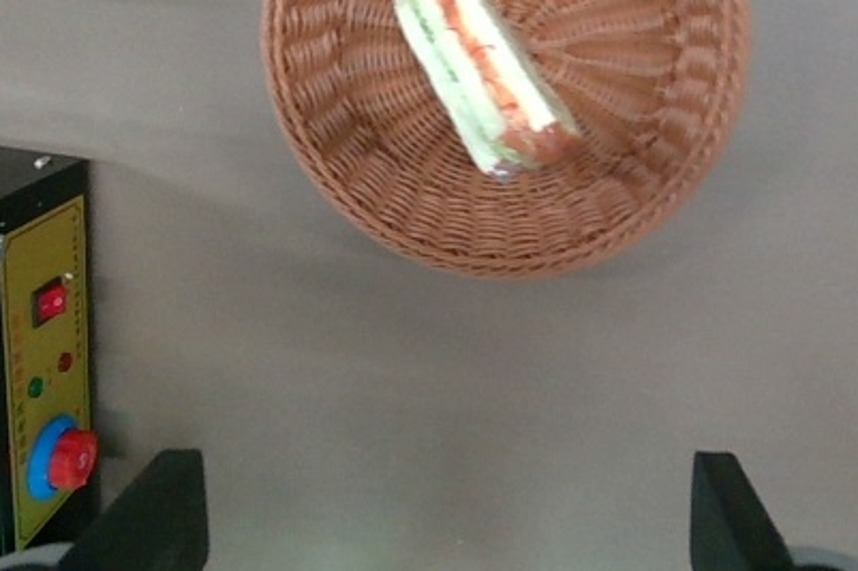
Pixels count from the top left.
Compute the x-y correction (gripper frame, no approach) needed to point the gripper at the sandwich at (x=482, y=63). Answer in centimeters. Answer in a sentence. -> Aligning the claw with the sandwich at (x=482, y=63) in the gripper frame takes 0.5cm to the left and 7.7cm up.
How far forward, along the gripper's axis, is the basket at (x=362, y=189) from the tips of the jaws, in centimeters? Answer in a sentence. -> The axial distance from the jaws to the basket at (x=362, y=189) is 38.5cm.
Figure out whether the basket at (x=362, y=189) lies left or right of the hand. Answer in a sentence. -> Compared with the jaws, the basket at (x=362, y=189) is off to the left.
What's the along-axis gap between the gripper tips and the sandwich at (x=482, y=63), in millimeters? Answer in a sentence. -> The approach-axis offset between the TCP and the sandwich at (x=482, y=63) is 318mm.
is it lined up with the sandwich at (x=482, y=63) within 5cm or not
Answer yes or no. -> No.
